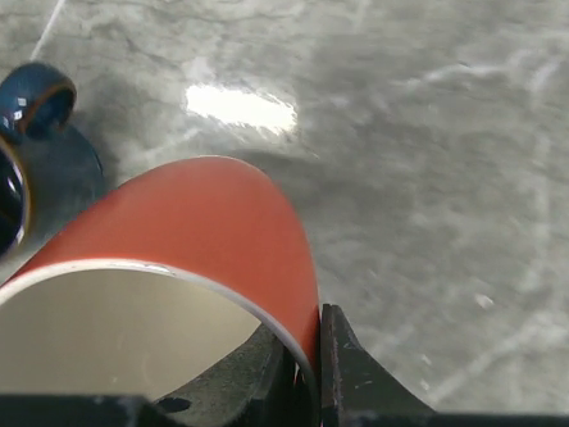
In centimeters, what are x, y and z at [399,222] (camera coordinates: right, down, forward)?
(6.1, 0.5, 26.1)

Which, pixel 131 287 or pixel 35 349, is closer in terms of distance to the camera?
pixel 35 349

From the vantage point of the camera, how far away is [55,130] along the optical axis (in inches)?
8.64

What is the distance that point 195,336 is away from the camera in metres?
0.163

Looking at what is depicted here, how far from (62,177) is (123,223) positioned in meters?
0.120

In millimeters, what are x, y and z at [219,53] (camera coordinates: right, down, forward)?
(-31, -77, 253)

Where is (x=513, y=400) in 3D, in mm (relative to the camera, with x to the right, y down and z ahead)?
(134, 109, 274)

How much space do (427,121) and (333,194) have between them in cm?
6.0

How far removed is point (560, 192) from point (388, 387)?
217 mm

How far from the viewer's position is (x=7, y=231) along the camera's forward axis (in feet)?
0.767

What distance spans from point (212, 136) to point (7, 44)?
106 millimetres

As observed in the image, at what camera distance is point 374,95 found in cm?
25.1

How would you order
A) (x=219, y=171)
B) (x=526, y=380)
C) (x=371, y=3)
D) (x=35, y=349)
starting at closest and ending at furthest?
(x=35, y=349) → (x=219, y=171) → (x=371, y=3) → (x=526, y=380)

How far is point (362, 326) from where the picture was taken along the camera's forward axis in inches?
10.72

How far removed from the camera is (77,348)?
14.1 cm

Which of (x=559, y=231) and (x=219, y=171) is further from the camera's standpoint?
(x=559, y=231)

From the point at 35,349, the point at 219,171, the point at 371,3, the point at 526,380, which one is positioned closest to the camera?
the point at 35,349

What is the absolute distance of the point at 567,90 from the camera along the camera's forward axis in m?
0.244

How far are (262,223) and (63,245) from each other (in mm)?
46

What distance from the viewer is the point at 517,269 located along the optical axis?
0.856 feet

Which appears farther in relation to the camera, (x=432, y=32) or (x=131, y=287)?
(x=432, y=32)

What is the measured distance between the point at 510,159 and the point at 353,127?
8.3 cm

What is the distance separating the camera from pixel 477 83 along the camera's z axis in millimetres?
247
